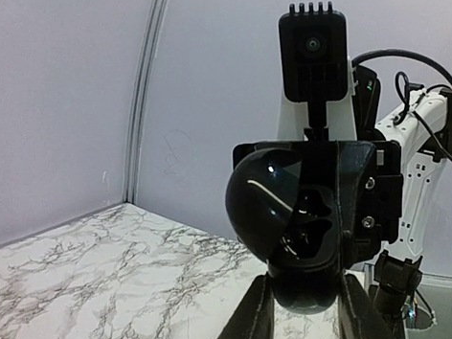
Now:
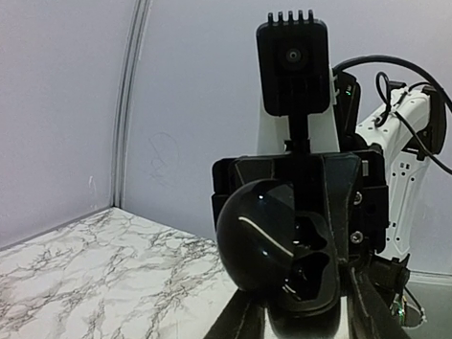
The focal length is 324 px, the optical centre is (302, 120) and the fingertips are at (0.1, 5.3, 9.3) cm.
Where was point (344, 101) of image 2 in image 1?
[363, 94]
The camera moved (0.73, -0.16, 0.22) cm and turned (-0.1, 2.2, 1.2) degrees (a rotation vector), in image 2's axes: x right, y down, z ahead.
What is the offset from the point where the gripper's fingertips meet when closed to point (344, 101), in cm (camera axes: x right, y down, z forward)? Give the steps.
In image 1: (363, 94)
Lens distortion: small
With the camera's turn undone = (363, 94) rotated by (0.1, -2.2, -1.2) degrees = (350, 92)
Parallax in y = 92 - 101 = -9 px, too small to triangulate
Estimated depth ≈ 25.7 cm
Right of the camera = (x - centre x) × depth / focal length = (344 - 302) × 25.7 / 324 = 3.3 cm
Down from the camera = (y - centre y) × depth / focal length = (101 - 120) × 25.7 / 324 = -1.5 cm
From the fingertips = (right, down, depth) - fingertips = (3.3, -1.5, 25.7) - (0.1, 5.3, 9.3) = (3.2, -6.8, 16.4) cm
Is that point where the fingertips would close? no
